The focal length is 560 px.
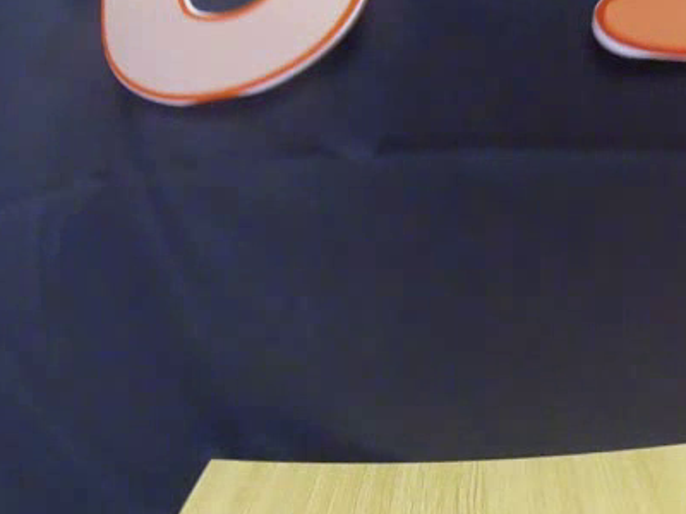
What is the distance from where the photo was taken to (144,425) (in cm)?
56.5

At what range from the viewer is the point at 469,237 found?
1.337ft

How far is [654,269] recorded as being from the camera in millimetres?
367

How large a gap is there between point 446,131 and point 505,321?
177mm

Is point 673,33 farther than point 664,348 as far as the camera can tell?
No

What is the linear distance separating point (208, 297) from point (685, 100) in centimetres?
43.1

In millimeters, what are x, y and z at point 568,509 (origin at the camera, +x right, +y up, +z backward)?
(183, -256, -407)

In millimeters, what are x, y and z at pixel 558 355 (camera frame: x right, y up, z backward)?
(175, -92, -419)

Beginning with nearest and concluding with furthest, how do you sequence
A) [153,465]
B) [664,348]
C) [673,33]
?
[673,33]
[664,348]
[153,465]

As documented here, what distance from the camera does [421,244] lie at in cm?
42.1

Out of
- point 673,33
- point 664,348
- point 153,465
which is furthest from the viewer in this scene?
point 153,465

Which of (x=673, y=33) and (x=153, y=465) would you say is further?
(x=153, y=465)

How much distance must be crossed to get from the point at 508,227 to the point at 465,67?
138 mm

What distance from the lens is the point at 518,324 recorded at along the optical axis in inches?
16.52

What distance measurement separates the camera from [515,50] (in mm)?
333

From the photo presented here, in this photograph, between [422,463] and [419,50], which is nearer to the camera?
[419,50]

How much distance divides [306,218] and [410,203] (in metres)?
0.088

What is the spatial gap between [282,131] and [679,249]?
324mm

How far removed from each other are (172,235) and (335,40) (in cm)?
23.9

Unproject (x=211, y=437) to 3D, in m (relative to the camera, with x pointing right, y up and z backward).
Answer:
(-0.160, -0.209, -0.571)

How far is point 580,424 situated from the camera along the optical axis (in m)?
0.441

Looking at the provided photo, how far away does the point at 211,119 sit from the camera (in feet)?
1.409

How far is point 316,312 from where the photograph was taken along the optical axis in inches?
18.55
